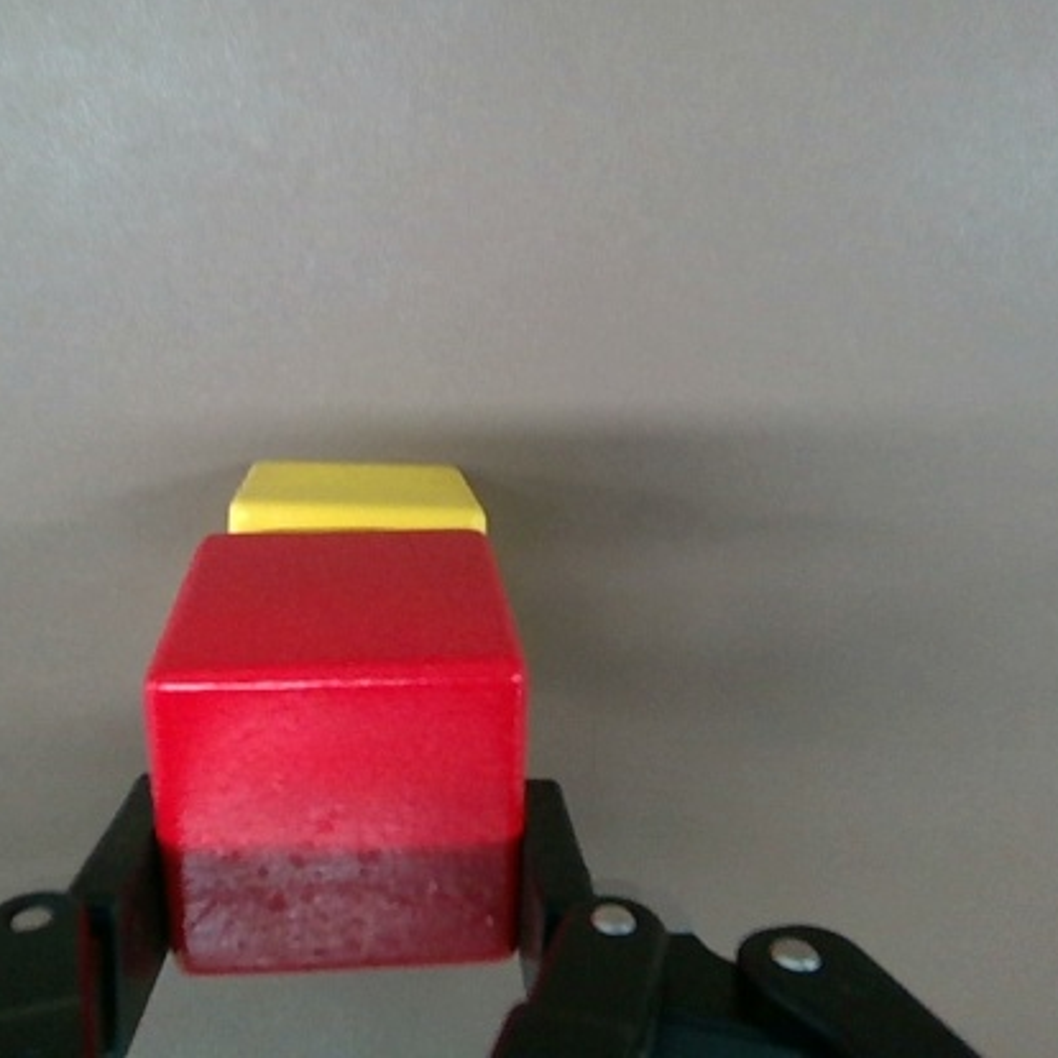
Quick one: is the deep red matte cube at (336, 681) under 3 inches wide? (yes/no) yes
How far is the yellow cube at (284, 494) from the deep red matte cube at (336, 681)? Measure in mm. About 82 millimetres, straight-line.
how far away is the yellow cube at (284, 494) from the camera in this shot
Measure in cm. I'd say 20.4 centimetres.
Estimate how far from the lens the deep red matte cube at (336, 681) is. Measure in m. Maybe 0.127 metres.
